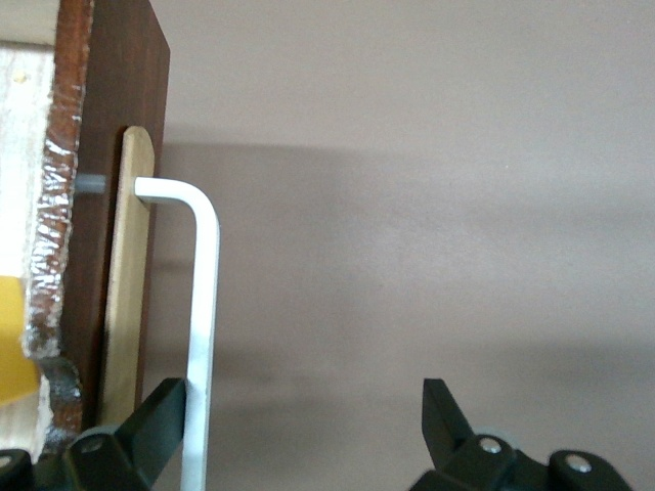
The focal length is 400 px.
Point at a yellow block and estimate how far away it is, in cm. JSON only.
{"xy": [18, 373], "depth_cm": 15.9}
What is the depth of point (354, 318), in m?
0.29
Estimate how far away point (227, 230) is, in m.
0.29
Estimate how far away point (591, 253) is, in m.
0.31
